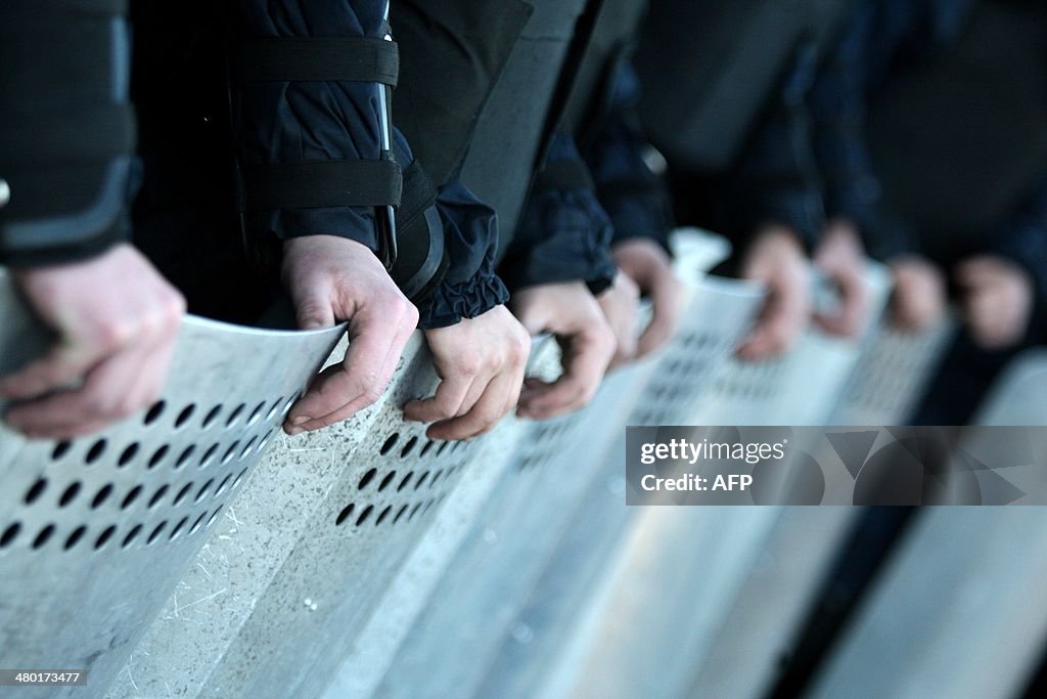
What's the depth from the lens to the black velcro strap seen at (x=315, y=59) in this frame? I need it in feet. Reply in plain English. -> From where the picture was taken, the black velcro strap seen at (x=315, y=59) is about 4 ft away.
